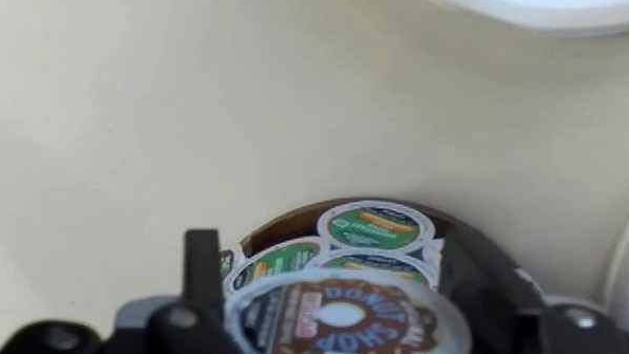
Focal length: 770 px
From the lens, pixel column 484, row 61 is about 39 cm away.
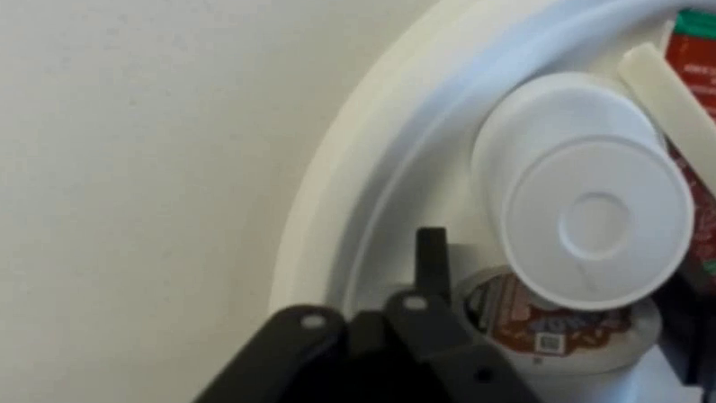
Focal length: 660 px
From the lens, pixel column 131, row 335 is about 19 cm away.
